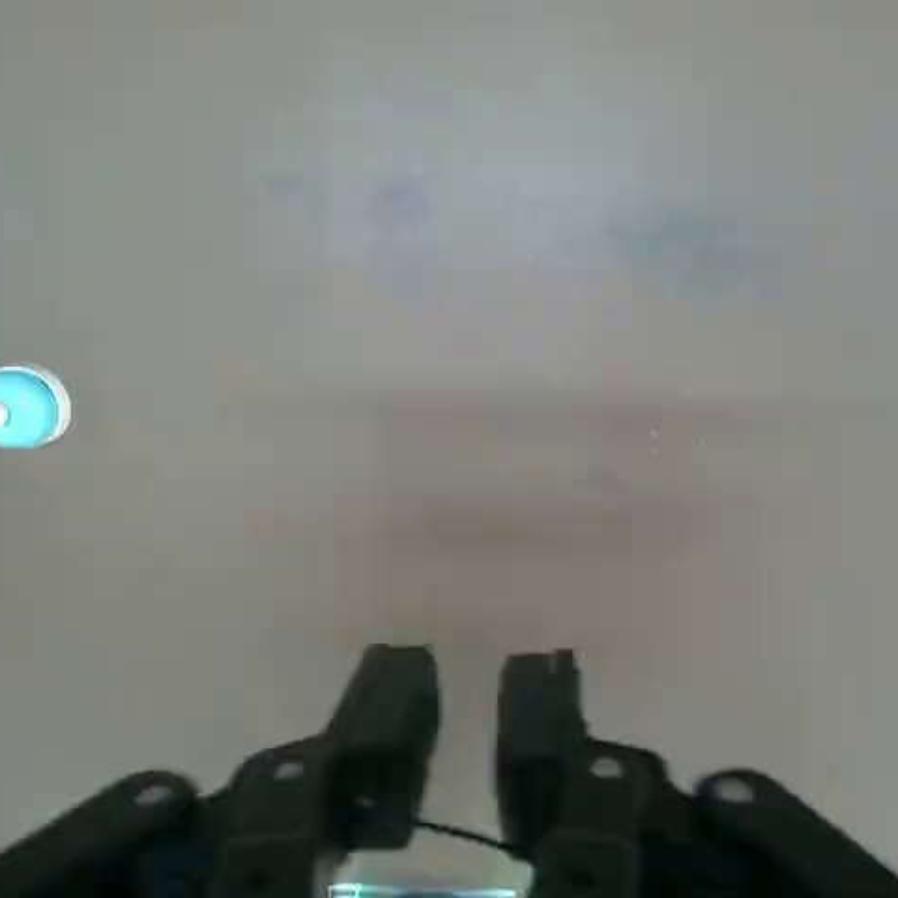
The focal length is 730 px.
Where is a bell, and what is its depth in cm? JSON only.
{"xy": [19, 410], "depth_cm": 52.6}
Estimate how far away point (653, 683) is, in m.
0.632
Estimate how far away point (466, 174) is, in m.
0.524
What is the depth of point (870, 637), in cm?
62.6
